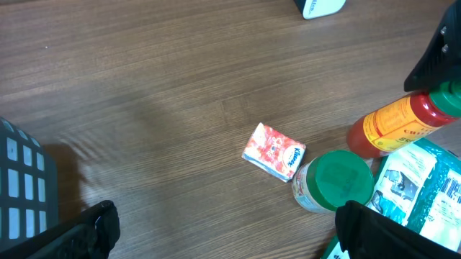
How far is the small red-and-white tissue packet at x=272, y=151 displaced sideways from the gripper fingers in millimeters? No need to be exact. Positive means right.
+56
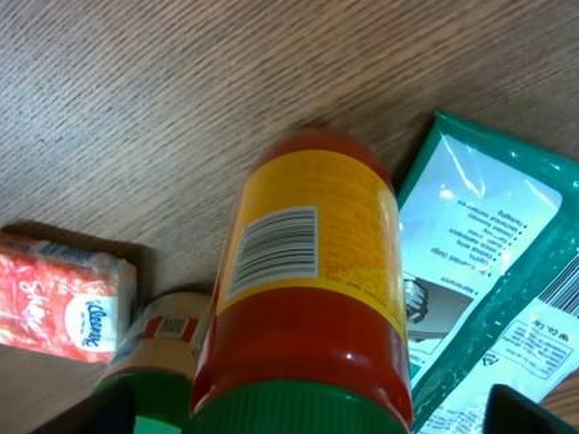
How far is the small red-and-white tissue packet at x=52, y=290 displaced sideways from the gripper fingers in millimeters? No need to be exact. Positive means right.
-123
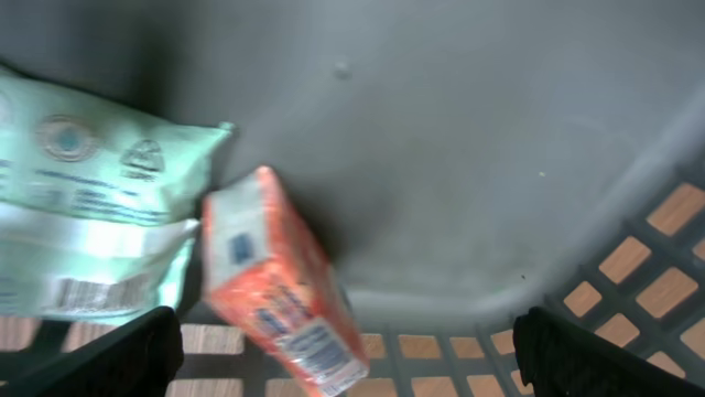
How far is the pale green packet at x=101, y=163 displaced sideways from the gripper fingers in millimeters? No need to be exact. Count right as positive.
-66
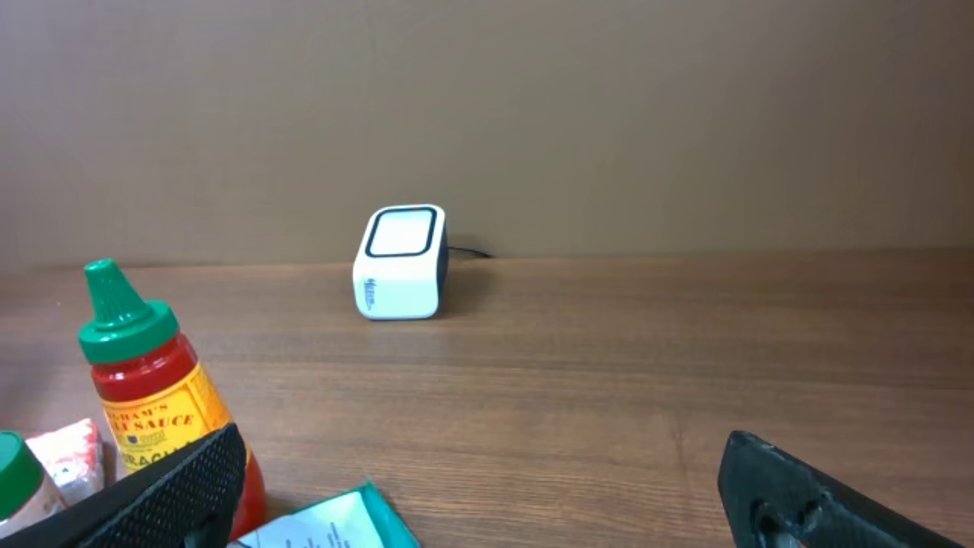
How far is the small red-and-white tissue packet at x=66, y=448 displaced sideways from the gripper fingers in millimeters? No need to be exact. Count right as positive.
-298
